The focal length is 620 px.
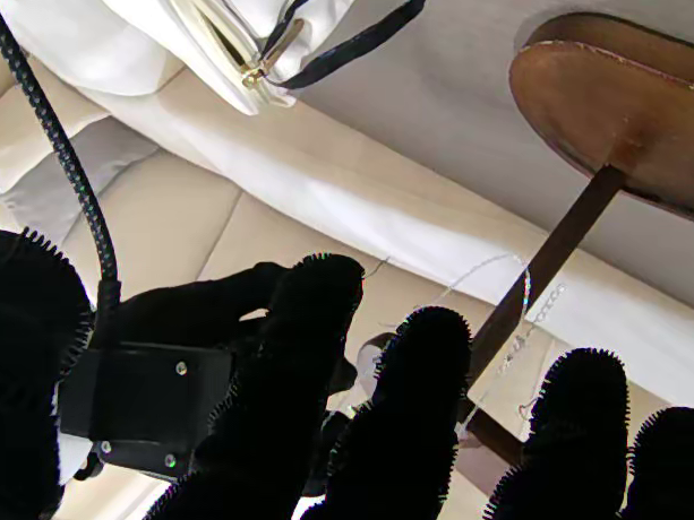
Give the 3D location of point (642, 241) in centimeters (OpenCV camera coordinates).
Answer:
(20.2, -1.4, 43.4)

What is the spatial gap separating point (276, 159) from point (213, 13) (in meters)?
0.388

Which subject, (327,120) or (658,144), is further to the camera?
(327,120)

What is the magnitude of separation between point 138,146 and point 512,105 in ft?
1.500

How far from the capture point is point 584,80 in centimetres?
28.0

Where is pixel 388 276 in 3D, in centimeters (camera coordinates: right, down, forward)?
(3.9, 1.5, 59.4)

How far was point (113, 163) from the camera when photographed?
0.683 m

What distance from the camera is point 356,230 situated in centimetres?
60.8

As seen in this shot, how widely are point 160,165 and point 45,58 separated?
190mm

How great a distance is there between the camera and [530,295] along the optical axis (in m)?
0.343

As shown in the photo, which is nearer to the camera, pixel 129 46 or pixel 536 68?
pixel 536 68

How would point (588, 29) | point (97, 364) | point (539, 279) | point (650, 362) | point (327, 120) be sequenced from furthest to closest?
point (327, 120) → point (650, 362) → point (539, 279) → point (588, 29) → point (97, 364)

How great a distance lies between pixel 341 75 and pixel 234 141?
15.0cm

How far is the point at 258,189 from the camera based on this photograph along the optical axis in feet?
2.140

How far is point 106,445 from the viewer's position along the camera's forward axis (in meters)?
0.196

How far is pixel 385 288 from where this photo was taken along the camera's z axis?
0.588 m

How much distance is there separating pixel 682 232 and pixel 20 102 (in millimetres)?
722

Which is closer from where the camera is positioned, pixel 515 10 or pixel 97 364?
pixel 97 364

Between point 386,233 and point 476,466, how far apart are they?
29.9 centimetres

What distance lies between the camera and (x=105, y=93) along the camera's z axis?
682 millimetres

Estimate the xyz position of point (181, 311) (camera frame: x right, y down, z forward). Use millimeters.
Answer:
(-76, 23, 283)

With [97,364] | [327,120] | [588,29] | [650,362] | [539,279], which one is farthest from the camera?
[327,120]

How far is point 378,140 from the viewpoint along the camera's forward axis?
24.93 inches
